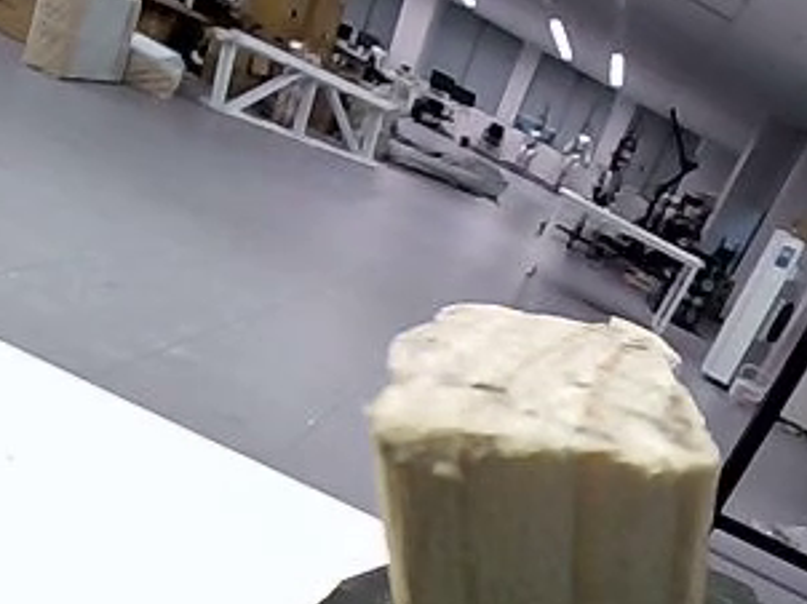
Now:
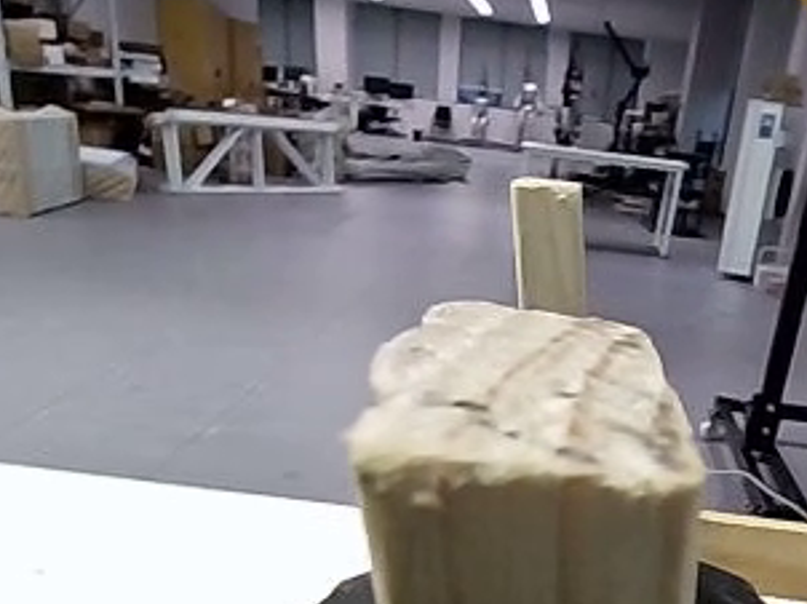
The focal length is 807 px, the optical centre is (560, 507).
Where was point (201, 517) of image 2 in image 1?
[176, 462]
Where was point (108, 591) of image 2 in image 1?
[71, 509]
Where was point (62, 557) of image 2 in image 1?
[35, 460]
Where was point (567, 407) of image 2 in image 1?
moved
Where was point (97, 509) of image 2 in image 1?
[79, 422]
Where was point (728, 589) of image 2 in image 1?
on the gripper
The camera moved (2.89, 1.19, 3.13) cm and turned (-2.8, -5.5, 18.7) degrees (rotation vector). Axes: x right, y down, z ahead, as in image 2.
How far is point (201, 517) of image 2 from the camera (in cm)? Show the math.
Match in image 1: (176, 462)
Lens distortion: small
Without the rotation = (176, 462) rotated by (2.8, 5.5, -18.7) degrees = (265, 534)
Shift in x = 265 - 201 = 64 px
Pixels from centre = 265 - 560 = -295 px
Depth = (focal length * move right - pixels from centre * move ahead) / shift = (807 * 2.89 - (-295) * 3.13) / 64 = (2332.23 - (-923.35)) / 64 = 3255.58 / 64 = 50.9 cm
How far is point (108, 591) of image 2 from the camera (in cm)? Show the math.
Match in image 1: (71, 509)
Lens distortion: small
Without the rotation = (71, 509) rotated by (2.8, 5.5, -18.7) degrees = (190, 607)
Shift in x = 190 - 108 = 82 px
Pixels from centre = 190 - 560 = -370 px
Depth = (focal length * move right - pixels from centre * move ahead) / shift = (807 * 2.89 - (-370) * 3.13) / 82 = (2332.23 - (-1158.1)) / 82 = 3490.33 / 82 = 42.6 cm
